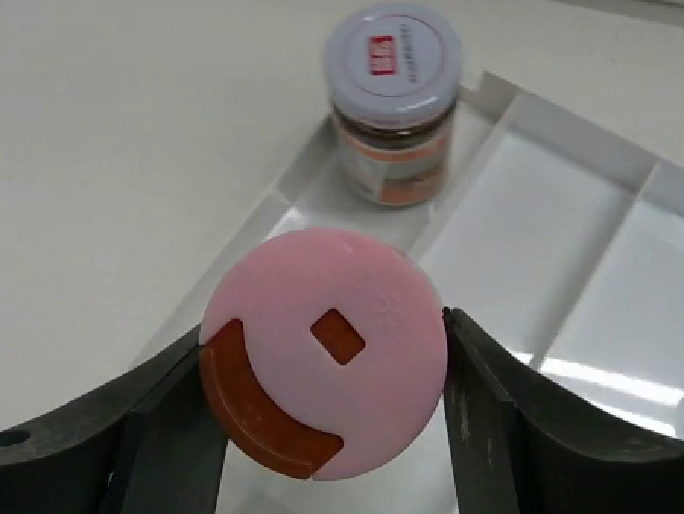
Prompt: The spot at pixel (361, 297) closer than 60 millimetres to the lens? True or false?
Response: False

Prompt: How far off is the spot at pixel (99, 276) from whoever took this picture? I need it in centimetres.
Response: 33.9 centimetres

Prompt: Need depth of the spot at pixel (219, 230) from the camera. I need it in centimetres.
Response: 34.2 centimetres

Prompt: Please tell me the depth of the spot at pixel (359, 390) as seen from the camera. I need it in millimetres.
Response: 109 millimetres

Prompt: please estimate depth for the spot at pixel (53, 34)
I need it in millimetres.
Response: 407 millimetres

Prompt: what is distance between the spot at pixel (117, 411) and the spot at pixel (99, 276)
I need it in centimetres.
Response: 27.2 centimetres

